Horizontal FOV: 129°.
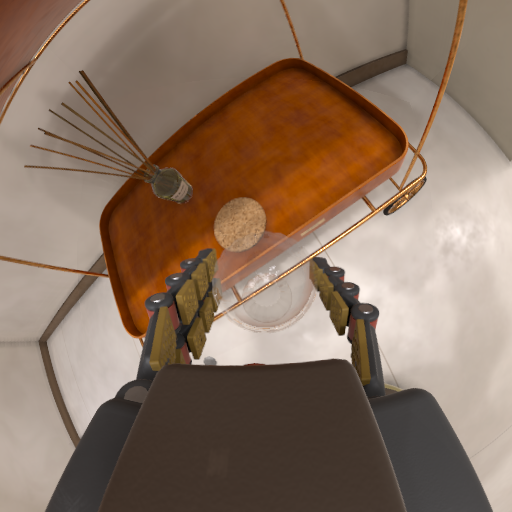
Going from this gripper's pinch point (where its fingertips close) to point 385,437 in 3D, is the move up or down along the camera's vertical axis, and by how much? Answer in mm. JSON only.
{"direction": "down", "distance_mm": 18}

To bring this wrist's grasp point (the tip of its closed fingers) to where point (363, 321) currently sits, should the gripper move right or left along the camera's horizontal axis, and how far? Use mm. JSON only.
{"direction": "right", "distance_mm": 44}

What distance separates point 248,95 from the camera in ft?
1.48

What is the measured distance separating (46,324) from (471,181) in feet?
7.45

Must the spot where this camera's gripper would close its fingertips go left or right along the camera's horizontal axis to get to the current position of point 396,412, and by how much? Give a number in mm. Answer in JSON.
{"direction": "right", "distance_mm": 25}

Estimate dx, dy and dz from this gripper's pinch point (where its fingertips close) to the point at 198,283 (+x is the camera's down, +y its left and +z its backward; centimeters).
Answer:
(-0.2, 4.1, 3.5)

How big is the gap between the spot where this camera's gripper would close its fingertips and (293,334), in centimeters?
47.5

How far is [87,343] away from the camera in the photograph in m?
0.94

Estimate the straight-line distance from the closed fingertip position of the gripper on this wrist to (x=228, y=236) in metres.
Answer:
0.24

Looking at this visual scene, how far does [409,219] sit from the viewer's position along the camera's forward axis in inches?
20.47

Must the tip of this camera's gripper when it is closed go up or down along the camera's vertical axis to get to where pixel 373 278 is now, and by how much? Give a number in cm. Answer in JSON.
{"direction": "down", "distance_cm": 4.0}

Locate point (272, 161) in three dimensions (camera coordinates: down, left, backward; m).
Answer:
(-0.176, -0.031, -0.397)

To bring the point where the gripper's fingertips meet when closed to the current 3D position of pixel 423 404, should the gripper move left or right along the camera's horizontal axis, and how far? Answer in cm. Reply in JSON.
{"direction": "right", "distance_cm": 3.2}

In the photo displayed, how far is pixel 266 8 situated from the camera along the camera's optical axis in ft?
1.00

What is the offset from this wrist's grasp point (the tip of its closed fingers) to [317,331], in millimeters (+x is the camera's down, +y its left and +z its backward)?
(183, -157, -400)

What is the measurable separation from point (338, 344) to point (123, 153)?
789 millimetres

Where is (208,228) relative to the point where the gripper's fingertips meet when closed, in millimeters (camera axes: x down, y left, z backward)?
(-70, 96, -255)

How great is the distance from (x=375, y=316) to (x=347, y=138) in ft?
1.21

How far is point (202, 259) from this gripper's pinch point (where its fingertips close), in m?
0.05

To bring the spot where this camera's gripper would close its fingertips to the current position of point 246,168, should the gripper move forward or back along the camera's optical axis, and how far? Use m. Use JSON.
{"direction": "forward", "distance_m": 0.247}
